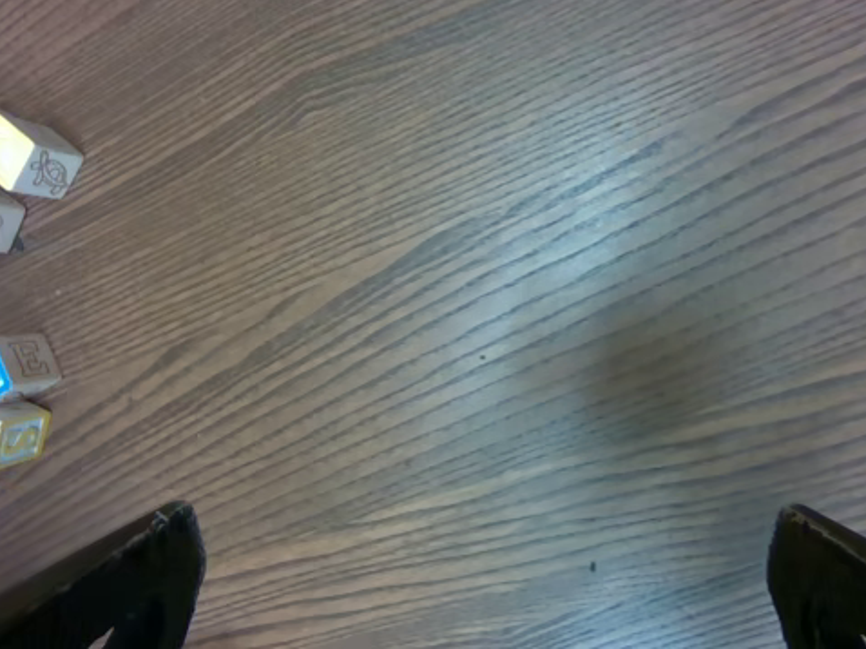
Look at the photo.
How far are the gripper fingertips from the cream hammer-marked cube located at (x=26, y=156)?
328 mm
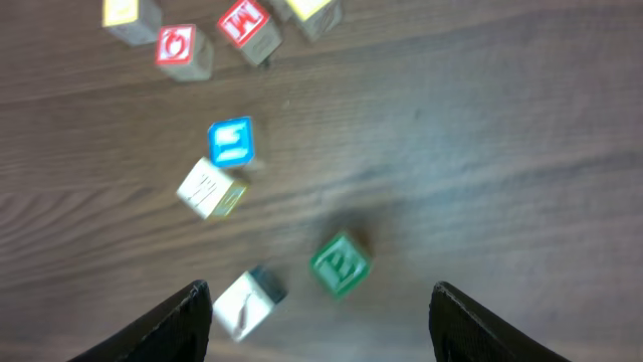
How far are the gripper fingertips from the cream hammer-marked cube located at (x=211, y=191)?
148 mm
